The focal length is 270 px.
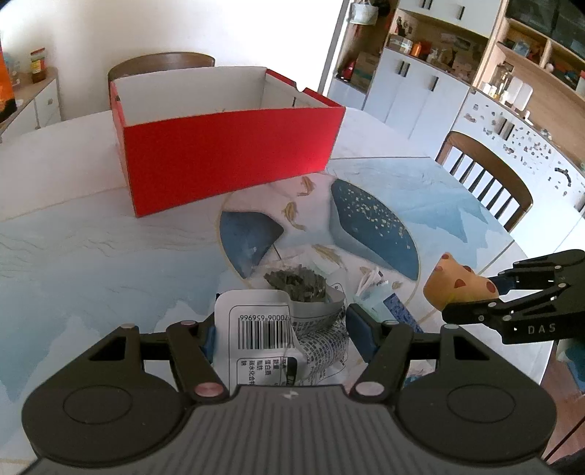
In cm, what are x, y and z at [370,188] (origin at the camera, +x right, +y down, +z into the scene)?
(12.0, -7.8, 39.4)

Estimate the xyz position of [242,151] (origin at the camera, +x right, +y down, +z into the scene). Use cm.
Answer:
(-5.3, -9.8, 28.4)

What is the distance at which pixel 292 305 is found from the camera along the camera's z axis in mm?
119

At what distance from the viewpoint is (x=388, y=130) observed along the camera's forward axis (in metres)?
0.636

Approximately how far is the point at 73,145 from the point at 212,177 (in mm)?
293

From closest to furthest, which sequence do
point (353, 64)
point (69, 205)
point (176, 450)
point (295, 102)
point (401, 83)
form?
point (176, 450)
point (69, 205)
point (295, 102)
point (401, 83)
point (353, 64)

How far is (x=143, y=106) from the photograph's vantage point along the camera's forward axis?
0.340m

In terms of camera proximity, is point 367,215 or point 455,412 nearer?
point 455,412

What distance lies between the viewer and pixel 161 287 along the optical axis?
0.212 meters

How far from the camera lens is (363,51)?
92.50 inches

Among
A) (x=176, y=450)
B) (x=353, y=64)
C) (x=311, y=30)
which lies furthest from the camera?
(x=353, y=64)

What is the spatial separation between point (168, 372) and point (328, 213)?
0.247m

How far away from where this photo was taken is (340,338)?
0.131 m

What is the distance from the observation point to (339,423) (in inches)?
1.83

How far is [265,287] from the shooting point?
0.238 metres

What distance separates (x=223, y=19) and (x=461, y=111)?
183.3cm

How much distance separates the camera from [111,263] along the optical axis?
0.694 feet

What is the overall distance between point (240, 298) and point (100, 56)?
117.7cm

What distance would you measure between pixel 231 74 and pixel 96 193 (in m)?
0.295

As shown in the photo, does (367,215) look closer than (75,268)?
No

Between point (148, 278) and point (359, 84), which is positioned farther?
point (359, 84)

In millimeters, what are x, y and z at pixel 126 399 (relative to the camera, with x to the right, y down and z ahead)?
(-39, 38, 47)

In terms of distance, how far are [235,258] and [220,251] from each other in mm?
16
